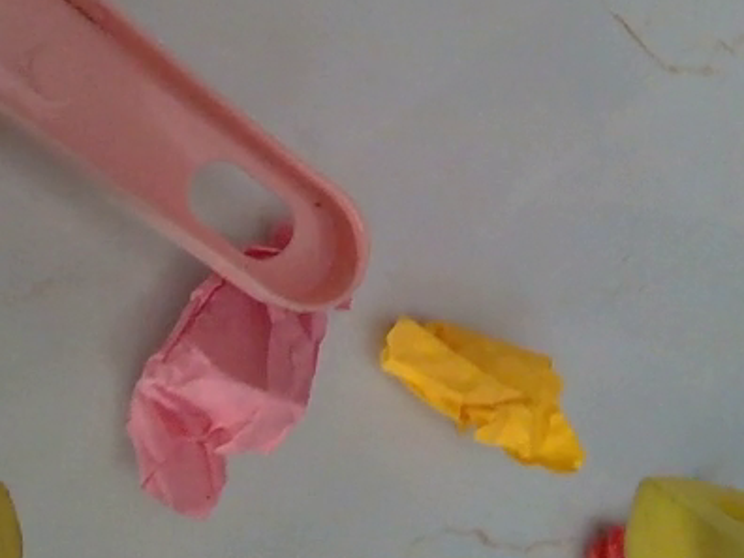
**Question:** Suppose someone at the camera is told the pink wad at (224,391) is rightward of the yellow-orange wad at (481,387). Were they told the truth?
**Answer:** no

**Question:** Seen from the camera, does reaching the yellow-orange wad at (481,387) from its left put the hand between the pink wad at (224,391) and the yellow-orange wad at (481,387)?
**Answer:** yes

